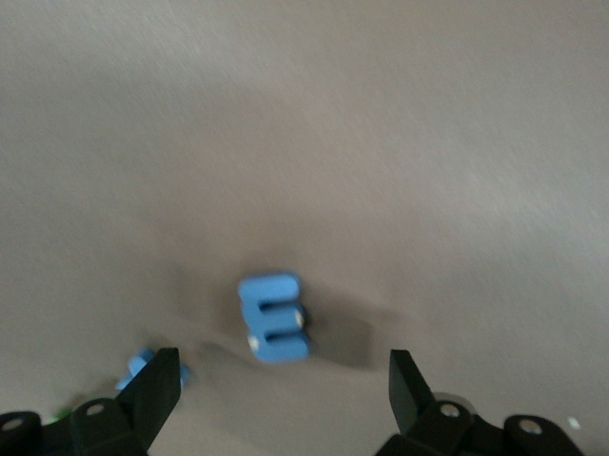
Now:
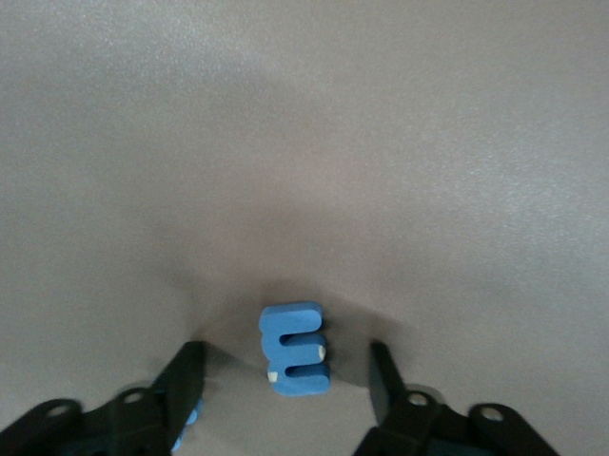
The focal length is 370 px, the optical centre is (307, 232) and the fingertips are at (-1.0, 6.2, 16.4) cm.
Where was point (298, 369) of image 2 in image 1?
[277, 336]
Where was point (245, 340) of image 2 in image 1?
[226, 310]
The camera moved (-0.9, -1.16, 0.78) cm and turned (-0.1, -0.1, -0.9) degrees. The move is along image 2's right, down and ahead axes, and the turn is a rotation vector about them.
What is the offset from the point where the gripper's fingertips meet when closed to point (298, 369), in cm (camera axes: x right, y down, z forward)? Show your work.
Same point in image 1: (277, 336)
Lens distortion: small
Without the rotation = (277, 336) rotated by (0.1, 0.1, 0.9) degrees = (276, 335)
Disparity in y = 335 - 369 = -34 px
Pixels from centre = 335 - 232 = 103 px
Depth = (focal length × move down - pixels from centre × move ahead) / disparity = (370 × (-1.16) - 103 × 0.78) / (-34) = (-429.2 - 80.34) / (-34) = -509.54 / (-34) = 15.0 cm
Right of the camera = (x - centre x) × depth / focal length = (298 - 307) × 15.0 / 370 = -0.4 cm
Down from the camera = (y - centre y) × depth / focal length = (369 - 232) × 15.0 / 370 = 5.6 cm
From the fingertips = (right, down, depth) - fingertips = (-0.4, 5.6, 15.0) - (-1.0, 6.2, 16.4) = (0.6, -0.6, -1.4) cm
Is that point where the fingertips would close? yes
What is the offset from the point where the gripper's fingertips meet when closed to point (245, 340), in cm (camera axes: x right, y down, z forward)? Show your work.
Same point in image 1: (226, 310)
Lens distortion: small
Without the rotation = (226, 310) rotated by (0.1, 0.1, 0.9) degrees = (225, 308)
Disparity in y = 308 - 340 = -32 px
Pixels from centre = 308 - 232 = 76 px
Depth = (focal length × move down - pixels from centre × move ahead) / disparity = (370 × (-1.16) - 76 × 0.78) / (-32) = (-429.2 - 59.28) / (-32) = -488.48 / (-32) = 15.3 cm
Right of the camera = (x - centre x) × depth / focal length = (245 - 307) × 15.3 / 370 = -2.6 cm
Down from the camera = (y - centre y) × depth / focal length = (340 - 232) × 15.3 / 370 = 4.5 cm
From the fingertips = (right, down, depth) - fingertips = (-2.6, 4.5, 15.3) - (-1.0, 6.2, 16.4) = (-1.6, -1.7, -1.1) cm
Is that point where the fingertips would close? no
